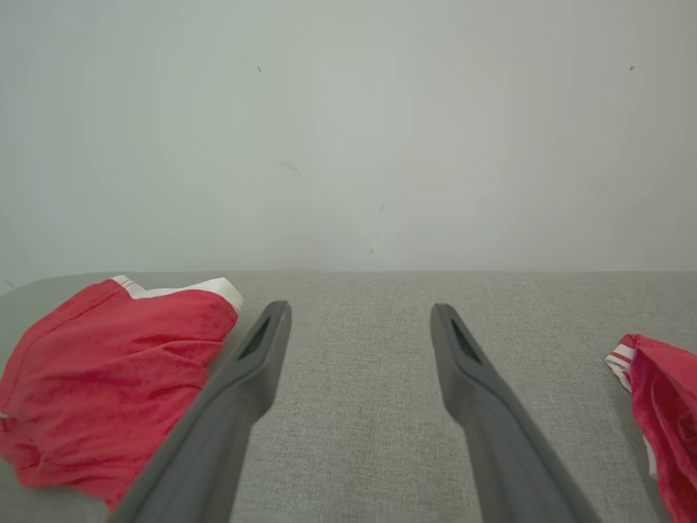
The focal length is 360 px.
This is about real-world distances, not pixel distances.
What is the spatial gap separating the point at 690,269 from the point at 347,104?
26.76 inches

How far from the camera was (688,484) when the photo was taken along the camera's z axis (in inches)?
6.04

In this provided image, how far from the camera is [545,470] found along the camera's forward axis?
5.7 centimetres

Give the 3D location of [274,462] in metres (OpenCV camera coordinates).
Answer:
(-0.048, 0.127, 0.216)

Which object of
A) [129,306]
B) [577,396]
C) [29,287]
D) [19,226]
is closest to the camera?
[577,396]

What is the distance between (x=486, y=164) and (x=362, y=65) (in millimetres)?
252

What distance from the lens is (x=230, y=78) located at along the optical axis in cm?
61.9

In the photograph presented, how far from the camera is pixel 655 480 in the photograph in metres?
0.176

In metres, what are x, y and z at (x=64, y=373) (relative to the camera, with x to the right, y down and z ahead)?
(-0.200, 0.078, 0.245)

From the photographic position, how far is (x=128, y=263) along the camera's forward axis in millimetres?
859

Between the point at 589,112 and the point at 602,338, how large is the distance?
412 mm

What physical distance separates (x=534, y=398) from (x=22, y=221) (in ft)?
3.732

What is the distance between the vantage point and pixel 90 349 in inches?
10.33

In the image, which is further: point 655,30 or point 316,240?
point 316,240

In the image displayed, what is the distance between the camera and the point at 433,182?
627mm

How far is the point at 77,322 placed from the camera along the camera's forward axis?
29.1 cm

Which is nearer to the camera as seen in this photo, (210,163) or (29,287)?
(29,287)

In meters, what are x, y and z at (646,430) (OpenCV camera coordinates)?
(0.172, 0.097, 0.185)

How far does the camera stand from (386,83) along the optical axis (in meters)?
0.573

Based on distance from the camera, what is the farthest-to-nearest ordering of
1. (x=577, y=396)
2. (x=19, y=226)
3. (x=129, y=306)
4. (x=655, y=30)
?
(x=19, y=226), (x=655, y=30), (x=129, y=306), (x=577, y=396)

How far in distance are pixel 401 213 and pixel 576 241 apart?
0.320m

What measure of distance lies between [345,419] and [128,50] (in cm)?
72.1

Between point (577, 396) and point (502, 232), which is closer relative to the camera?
point (577, 396)
